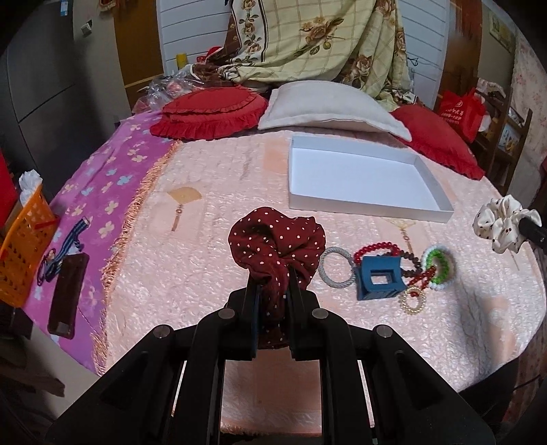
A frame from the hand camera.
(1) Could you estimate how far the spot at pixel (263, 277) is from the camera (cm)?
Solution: 10.3
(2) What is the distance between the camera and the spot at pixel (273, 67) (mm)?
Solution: 796
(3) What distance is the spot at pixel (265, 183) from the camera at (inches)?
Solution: 14.9
